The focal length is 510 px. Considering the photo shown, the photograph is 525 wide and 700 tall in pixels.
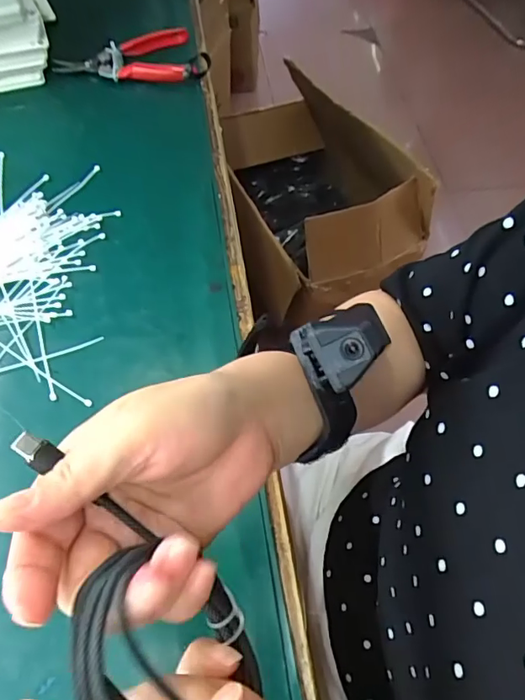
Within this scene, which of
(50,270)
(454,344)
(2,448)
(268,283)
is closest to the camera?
(454,344)

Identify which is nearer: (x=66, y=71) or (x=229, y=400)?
(x=229, y=400)

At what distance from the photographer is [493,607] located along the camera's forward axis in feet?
0.731

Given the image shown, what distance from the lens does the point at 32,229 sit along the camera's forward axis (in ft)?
1.490

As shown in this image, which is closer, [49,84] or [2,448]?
[2,448]

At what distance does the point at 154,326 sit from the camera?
41.3cm

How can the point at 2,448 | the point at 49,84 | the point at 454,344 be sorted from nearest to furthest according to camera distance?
1. the point at 454,344
2. the point at 2,448
3. the point at 49,84

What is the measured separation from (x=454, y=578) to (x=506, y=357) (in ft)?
0.362

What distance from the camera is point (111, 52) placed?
1.915 feet

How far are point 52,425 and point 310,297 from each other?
732 mm

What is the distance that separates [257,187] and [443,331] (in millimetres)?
1128

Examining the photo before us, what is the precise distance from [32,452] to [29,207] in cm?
34.5

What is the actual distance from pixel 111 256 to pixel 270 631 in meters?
0.326

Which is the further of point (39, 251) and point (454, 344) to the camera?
point (39, 251)

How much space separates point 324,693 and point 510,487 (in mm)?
289

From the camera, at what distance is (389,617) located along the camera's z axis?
1.078 feet

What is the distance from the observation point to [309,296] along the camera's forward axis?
1.037 metres

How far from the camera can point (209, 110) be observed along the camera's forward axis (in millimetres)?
561

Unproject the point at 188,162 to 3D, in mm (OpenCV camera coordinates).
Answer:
(-77, -193, 523)

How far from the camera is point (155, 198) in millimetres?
494

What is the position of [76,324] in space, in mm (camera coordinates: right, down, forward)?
(-152, -21, 412)

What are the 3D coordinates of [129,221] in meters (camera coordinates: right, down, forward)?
(-0.124, -0.121, 0.476)

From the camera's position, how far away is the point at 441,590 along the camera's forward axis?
25.5cm
